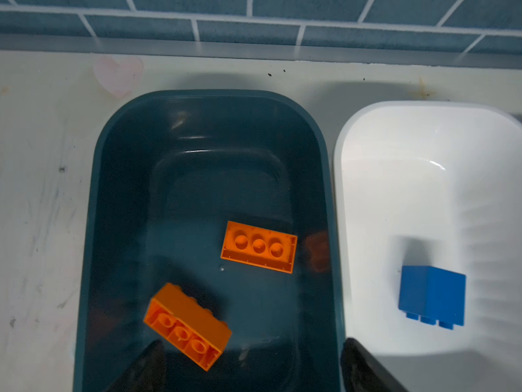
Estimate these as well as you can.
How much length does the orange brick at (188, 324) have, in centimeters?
6.5
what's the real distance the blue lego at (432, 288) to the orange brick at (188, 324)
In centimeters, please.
19.5
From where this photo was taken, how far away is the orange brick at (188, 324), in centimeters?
16.6
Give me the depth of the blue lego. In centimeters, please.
18.2
